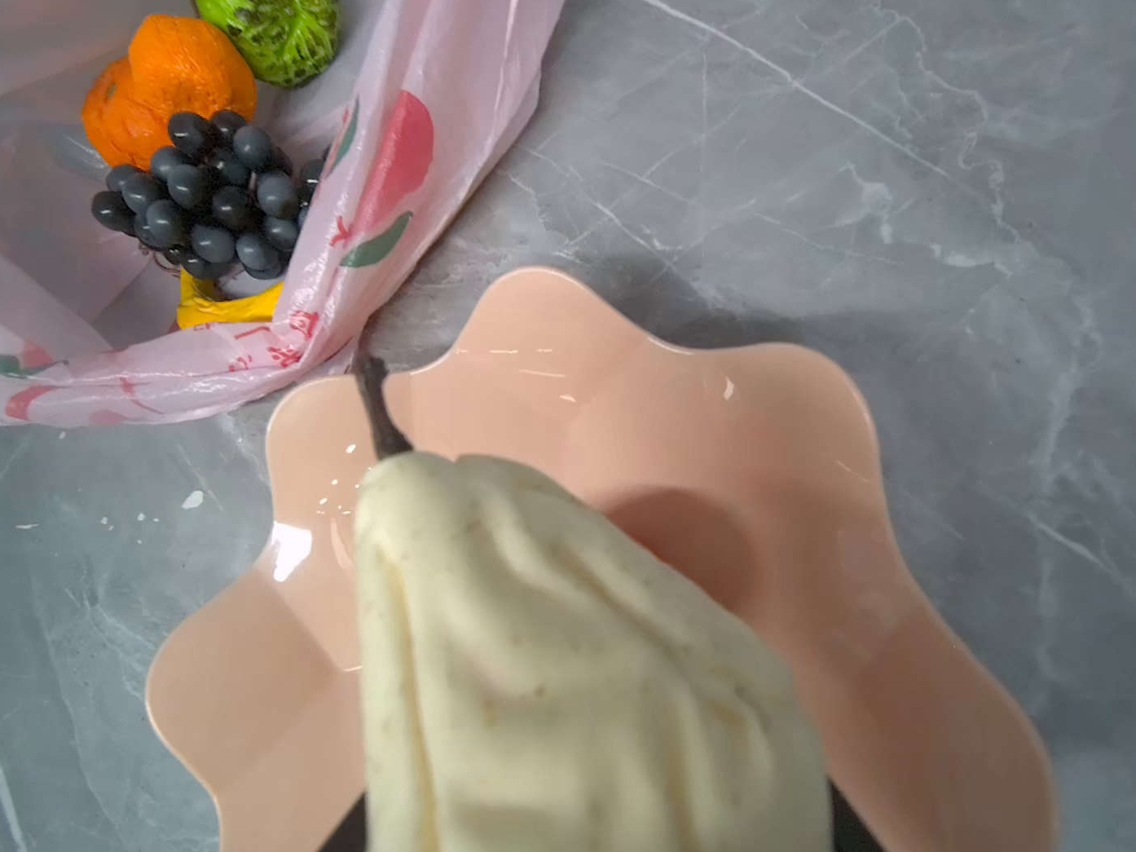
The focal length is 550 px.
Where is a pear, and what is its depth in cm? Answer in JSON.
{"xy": [598, 793], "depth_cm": 6.1}
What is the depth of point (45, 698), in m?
0.29
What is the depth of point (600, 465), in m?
0.20
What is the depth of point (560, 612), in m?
0.07
